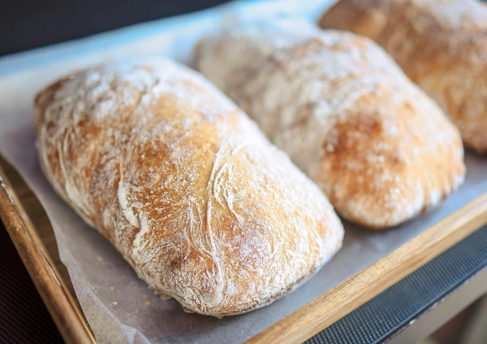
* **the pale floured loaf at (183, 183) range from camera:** 39 centimeters
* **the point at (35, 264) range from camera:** 35 centimeters
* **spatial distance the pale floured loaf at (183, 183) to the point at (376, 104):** 16 centimeters
